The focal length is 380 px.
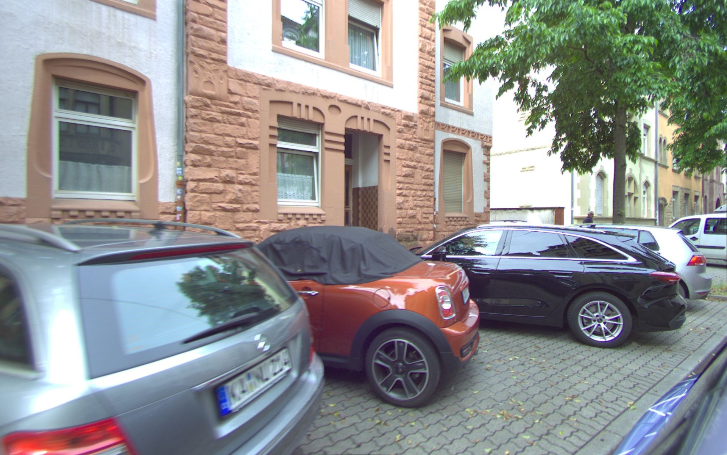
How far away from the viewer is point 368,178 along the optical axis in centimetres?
1057

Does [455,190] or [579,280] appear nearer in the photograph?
[579,280]

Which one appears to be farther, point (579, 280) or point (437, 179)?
point (437, 179)

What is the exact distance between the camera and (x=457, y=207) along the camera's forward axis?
12455 millimetres

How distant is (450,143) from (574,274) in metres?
7.97

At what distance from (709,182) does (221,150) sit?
43560 millimetres

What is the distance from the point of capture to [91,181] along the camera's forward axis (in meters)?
6.51

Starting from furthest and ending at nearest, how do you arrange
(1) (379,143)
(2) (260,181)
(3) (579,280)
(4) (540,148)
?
(4) (540,148) → (1) (379,143) → (2) (260,181) → (3) (579,280)

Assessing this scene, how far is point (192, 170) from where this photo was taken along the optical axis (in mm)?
7023

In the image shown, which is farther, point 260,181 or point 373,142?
point 373,142

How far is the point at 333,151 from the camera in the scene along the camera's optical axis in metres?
8.94

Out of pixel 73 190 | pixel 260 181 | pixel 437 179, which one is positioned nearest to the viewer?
pixel 73 190

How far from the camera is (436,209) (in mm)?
11514

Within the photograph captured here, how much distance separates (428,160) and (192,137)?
21.1 feet

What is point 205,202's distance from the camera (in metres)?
7.16

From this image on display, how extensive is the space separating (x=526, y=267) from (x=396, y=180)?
5.70 m

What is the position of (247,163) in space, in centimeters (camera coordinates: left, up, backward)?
(227, 116, -767)

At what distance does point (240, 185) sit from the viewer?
24.7 feet

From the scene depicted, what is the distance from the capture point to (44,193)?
5.91 metres

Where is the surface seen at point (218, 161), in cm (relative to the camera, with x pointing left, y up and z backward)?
(273, 115, -732)

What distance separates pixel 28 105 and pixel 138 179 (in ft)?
5.86

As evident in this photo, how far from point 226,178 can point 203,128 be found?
0.99m

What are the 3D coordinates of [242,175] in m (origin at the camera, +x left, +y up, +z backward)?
(2.34, 0.92, -7.58)
